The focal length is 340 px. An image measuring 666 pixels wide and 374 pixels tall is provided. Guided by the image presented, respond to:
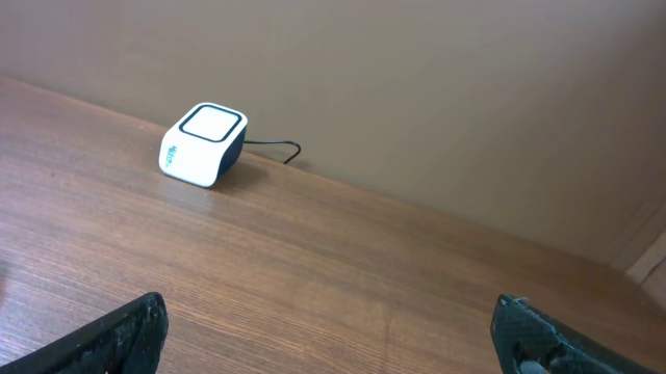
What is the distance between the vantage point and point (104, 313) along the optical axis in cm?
27.5

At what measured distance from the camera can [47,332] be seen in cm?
24.9

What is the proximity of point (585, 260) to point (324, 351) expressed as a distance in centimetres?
59.1

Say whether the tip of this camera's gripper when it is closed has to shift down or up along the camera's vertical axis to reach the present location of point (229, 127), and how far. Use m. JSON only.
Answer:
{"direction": "up", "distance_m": 0.124}

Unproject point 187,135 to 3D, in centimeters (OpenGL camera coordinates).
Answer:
(-20.2, 7.2, -47.9)

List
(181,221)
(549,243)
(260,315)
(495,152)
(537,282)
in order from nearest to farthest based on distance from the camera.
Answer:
(260,315)
(181,221)
(537,282)
(495,152)
(549,243)

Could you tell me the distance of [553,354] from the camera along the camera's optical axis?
0.230 feet

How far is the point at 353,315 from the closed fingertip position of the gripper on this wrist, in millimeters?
275

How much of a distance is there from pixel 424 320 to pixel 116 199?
39.0cm

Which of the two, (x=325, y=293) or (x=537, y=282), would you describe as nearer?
(x=325, y=293)

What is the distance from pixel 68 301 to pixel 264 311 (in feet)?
0.532

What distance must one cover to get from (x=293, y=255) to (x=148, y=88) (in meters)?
0.460

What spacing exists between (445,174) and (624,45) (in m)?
0.323

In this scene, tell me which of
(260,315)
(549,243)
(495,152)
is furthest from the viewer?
(549,243)

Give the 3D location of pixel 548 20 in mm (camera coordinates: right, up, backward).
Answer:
(331, 251, -505)

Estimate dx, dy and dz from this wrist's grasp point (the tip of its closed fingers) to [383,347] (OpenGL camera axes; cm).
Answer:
(5.2, -12.1, -22.9)

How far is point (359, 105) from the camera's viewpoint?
59.3cm

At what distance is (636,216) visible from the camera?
60.5 cm

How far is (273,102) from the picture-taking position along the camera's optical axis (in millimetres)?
611

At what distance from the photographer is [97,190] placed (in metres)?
0.414

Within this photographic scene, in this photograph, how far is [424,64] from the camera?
0.553m

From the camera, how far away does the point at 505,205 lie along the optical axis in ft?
2.064

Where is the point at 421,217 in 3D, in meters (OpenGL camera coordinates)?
(0.163, -0.056, -0.599)

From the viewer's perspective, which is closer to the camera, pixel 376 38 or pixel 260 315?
pixel 260 315

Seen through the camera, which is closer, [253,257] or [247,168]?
[253,257]

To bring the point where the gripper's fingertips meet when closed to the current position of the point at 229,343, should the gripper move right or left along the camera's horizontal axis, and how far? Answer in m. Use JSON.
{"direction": "left", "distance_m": 0.084}

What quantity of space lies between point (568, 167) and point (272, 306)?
0.562 meters
